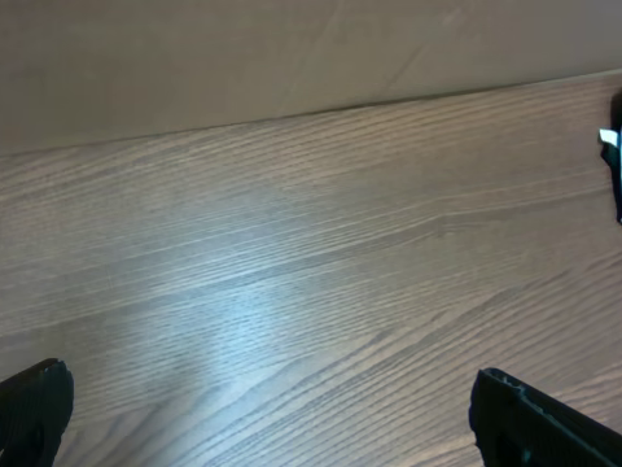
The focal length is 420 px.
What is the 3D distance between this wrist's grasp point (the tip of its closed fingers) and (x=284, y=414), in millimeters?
321

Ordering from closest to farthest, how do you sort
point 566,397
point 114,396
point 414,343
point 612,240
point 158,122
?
point 114,396 < point 158,122 < point 414,343 < point 566,397 < point 612,240

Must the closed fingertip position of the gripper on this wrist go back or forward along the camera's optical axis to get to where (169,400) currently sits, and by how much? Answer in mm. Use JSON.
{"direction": "forward", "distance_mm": 263}

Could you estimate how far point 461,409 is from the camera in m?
0.448

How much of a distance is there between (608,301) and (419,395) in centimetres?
29.7

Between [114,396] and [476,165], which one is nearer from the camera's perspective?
[114,396]

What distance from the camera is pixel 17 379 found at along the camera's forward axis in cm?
7.5

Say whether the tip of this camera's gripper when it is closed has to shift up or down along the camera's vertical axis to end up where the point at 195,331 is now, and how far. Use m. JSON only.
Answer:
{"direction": "down", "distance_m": 0.057}

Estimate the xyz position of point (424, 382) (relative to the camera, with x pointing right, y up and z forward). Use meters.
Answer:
(0.115, -0.153, 0.443)

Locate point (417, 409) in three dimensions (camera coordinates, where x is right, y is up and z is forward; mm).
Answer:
(106, -177, 433)

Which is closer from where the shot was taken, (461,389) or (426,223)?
(461,389)

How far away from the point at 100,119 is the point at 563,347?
55.5 cm

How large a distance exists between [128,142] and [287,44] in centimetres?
18.7

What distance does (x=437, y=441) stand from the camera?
430 millimetres

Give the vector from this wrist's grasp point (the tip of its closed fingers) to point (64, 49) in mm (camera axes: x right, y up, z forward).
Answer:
(-154, 155, 168)

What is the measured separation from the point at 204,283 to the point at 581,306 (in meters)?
0.455

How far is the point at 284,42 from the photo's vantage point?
34.0cm

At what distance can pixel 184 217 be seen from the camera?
16.05 inches

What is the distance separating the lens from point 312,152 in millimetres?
477

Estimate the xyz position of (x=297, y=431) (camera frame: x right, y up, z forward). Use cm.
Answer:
(-1.3, -18.2, 38.7)

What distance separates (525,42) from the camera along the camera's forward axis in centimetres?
50.1

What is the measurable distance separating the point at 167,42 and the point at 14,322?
0.263 meters

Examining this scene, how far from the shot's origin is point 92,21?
24.9 cm

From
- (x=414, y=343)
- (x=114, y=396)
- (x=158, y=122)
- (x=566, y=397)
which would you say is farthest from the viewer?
(x=566, y=397)

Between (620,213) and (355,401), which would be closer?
(355,401)

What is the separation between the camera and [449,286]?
1.593 ft

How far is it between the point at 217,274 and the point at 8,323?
7.18 inches
